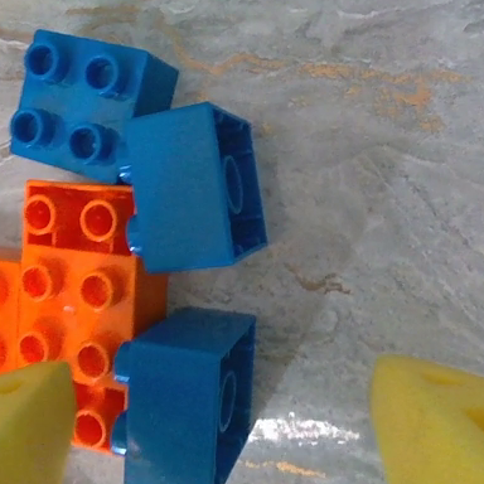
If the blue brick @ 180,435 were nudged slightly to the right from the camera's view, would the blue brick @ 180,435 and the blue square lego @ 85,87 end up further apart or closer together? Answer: further apart
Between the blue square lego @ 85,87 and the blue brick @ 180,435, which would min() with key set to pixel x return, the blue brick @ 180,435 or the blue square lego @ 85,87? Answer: the blue square lego
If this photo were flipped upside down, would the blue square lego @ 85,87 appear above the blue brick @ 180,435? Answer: no
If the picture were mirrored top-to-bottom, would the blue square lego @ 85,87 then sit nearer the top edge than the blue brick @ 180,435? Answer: no
